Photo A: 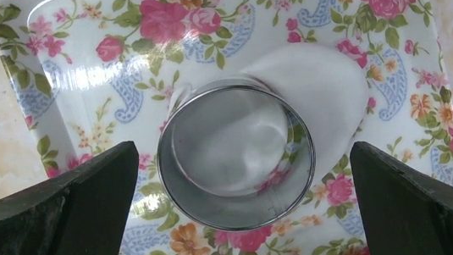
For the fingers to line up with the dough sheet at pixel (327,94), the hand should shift 1.7 inches to the right.
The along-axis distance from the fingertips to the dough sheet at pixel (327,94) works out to 1.9 inches.
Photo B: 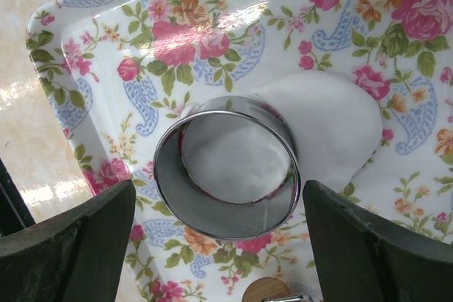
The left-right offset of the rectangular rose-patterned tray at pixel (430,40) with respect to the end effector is 4.0 inches to the right.
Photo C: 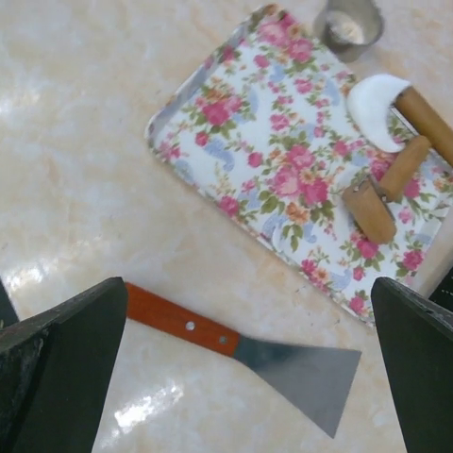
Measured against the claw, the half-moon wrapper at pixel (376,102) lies right.
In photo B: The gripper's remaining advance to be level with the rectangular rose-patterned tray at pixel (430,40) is 2.1 inches.
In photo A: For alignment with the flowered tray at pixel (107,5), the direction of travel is left.
